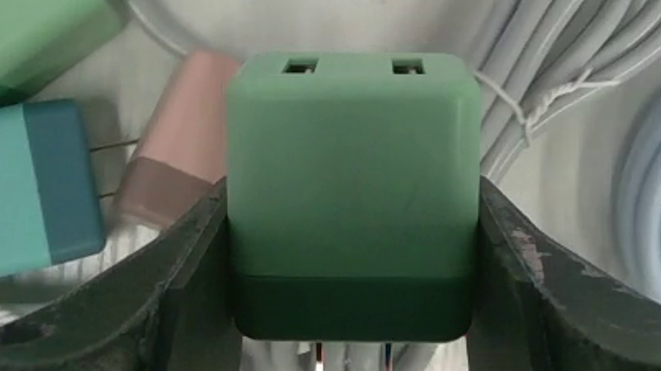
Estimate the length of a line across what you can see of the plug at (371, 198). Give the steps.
Physical size ≈ 4.0 cm
Endpoints: (228, 198), (477, 198)
Apparent size = 477 - 228 = 249 px
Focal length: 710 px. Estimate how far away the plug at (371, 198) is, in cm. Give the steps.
Depth = focal length * physical size / apparent size = 710 * 4.0 / 249 = 11.4 cm
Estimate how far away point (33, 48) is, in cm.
16.6
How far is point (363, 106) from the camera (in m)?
0.111
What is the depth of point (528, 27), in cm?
19.7
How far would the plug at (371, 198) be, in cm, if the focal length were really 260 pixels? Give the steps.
Depth = focal length * physical size / apparent size = 260 * 4.0 / 249 = 4.2 cm
